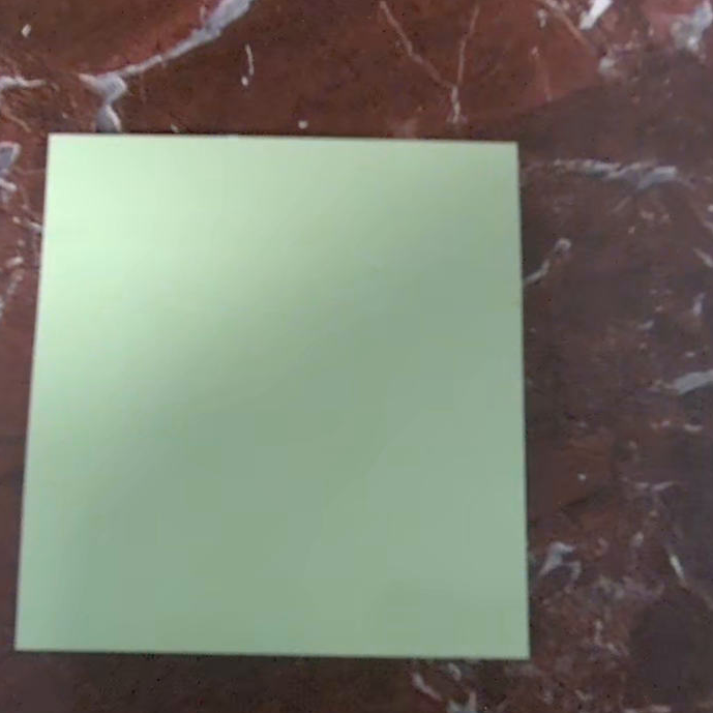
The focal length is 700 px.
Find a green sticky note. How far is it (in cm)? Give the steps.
Location: (274, 466)
Endpoints: (271, 654), (280, 139)
Apparent span = √((280 − 271)² + (654 − 139)²) = 515 px
Actual span ≈ 8.0 cm
Distance = focal length × actual span ÷ apparent span = 700 × 8.0 ÷ 515 = 10.9 cm
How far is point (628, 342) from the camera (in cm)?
12.1
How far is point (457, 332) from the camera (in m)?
0.114
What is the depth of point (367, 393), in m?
0.116
